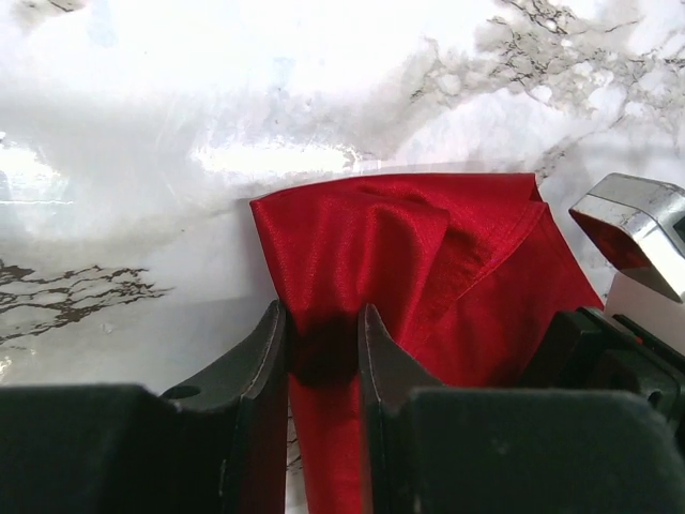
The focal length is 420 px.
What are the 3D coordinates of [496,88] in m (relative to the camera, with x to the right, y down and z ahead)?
(0.065, -0.075, 0.179)

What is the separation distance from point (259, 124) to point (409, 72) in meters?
0.06

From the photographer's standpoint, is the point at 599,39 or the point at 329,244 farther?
the point at 599,39

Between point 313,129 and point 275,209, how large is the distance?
0.03 m

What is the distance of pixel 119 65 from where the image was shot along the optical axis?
116 millimetres

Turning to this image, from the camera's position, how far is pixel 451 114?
0.17 metres

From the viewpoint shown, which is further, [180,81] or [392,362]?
[180,81]

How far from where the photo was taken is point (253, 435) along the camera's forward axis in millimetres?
75

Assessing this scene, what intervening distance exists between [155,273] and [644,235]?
163mm

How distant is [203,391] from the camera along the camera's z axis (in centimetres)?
7.4

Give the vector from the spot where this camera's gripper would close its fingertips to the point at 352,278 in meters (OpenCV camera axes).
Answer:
(0.009, -0.013, 0.002)

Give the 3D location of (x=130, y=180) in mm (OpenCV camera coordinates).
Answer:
(-64, -24, 123)

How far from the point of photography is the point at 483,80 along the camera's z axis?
175 mm

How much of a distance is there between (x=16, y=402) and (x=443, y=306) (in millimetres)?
160

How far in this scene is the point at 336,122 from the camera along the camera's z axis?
14.9 centimetres

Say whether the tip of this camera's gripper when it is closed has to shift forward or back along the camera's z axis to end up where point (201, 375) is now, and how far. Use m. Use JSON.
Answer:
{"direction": "back", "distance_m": 0.064}

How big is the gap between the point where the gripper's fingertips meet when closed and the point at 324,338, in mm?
9

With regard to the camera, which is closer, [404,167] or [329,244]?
[329,244]

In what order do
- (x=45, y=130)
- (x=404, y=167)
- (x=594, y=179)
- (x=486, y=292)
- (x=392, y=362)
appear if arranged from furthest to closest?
(x=594, y=179) > (x=486, y=292) > (x=404, y=167) > (x=45, y=130) > (x=392, y=362)

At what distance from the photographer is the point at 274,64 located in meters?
0.14

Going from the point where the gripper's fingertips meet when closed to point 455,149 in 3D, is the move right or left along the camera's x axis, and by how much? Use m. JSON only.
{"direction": "right", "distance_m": 0.053}

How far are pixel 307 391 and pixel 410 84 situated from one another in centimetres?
12.3

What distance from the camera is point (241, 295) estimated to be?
5.75 inches

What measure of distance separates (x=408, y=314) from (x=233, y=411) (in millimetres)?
108

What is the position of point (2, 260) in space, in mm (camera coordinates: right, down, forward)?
(-94, 0, 113)

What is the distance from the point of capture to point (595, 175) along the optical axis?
0.22 metres

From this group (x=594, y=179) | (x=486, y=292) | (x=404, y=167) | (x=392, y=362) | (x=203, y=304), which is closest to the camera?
(x=392, y=362)
